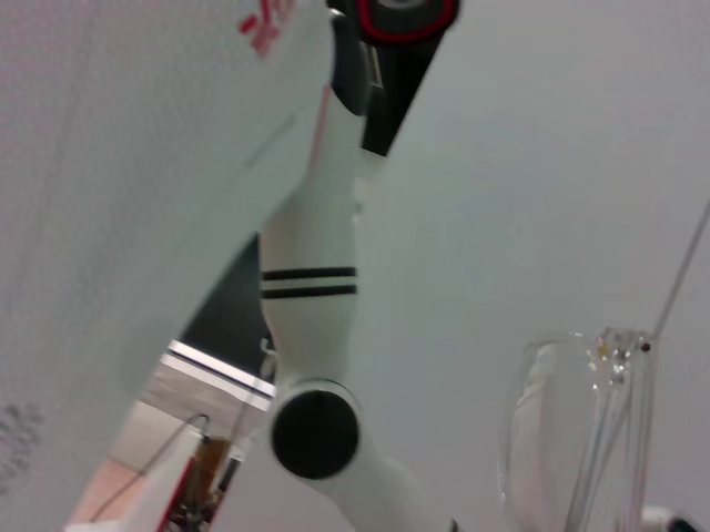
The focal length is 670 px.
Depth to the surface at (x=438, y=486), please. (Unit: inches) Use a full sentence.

The camera is separated from the surface at (x=438, y=486) by 30 inches.

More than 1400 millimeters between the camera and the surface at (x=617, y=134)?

no

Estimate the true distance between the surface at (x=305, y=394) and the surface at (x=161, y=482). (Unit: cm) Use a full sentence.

From the surface at (x=305, y=394) to the surface at (x=161, y=482) it is 176 centimeters.

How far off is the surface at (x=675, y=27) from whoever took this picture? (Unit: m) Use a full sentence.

From where the picture was taken, the surface at (x=675, y=27) is about 0.84 meters away.

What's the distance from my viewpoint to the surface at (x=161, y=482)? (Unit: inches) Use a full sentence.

The distance between the lens and the surface at (x=161, y=482) is 79 inches.

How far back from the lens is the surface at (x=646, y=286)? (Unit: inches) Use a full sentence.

The surface at (x=646, y=286) has a depth from the camera of 31 inches.

